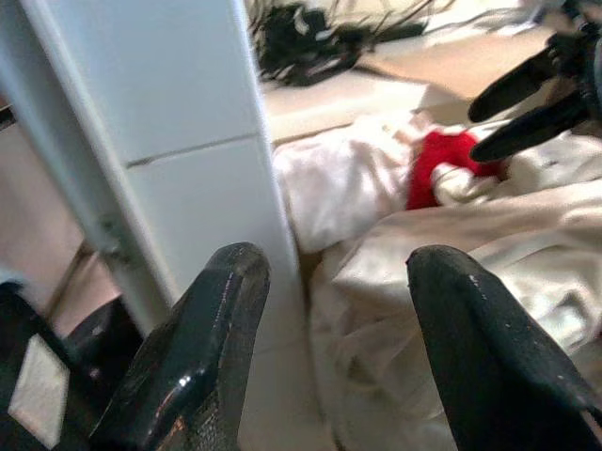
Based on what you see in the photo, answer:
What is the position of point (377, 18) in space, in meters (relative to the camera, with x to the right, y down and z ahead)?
(0.172, -0.486, 0.894)

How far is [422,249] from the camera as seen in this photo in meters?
0.10

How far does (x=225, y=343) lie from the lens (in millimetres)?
62

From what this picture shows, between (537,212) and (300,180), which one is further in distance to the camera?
(300,180)

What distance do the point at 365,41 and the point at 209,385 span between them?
0.88m

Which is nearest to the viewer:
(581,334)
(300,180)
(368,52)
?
(581,334)

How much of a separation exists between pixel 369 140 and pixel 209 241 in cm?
19.1

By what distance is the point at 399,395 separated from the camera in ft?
0.93

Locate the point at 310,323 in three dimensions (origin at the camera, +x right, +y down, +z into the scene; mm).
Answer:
(7, 105, 405)

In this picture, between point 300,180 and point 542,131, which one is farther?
point 300,180

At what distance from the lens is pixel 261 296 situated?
0.298 feet

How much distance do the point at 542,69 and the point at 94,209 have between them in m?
0.34

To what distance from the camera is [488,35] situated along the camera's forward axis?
818mm

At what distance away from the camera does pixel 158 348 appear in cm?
6.2

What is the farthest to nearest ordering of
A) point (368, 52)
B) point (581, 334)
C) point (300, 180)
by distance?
point (368, 52) → point (300, 180) → point (581, 334)

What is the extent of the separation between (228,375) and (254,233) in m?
0.28

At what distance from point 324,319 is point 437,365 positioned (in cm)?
27.5

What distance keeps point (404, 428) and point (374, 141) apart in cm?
26.6

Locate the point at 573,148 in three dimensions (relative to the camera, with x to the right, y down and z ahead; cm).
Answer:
(22.2, -6.3, 31.3)

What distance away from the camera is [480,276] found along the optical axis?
0.246ft

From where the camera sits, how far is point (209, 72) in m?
0.27

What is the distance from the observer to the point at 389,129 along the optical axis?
1.458 ft
